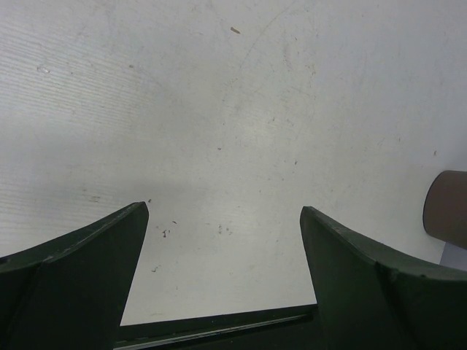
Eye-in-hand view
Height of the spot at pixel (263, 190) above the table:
0.0 cm.
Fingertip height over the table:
16.8 cm.
